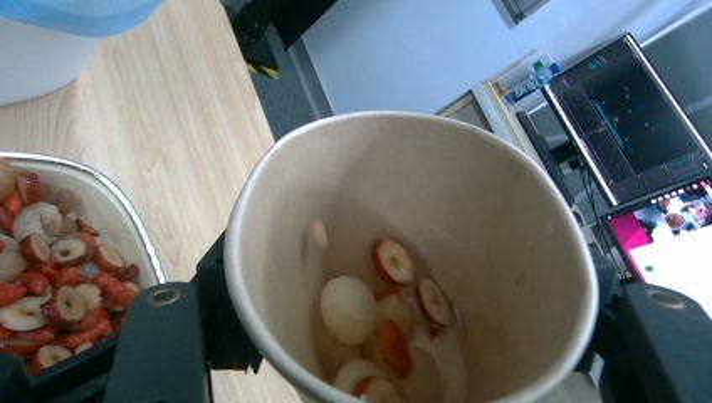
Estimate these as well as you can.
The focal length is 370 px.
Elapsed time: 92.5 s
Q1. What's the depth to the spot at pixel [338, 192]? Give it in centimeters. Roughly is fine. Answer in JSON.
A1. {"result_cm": 11}

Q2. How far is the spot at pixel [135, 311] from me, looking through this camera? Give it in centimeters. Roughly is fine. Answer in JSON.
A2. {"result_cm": 6}

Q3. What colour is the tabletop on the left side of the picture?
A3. Light wood brown

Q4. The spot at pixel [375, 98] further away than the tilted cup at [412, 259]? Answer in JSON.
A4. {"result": true}

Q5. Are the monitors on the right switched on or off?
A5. Switched on

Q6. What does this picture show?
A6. A gripper holds a paper cup containing pale round pieces and red-skinned slices, with a tray of similar food on a table to the left and monitors in the background.

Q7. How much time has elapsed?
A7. The elapsed time is 92.5 seconds.

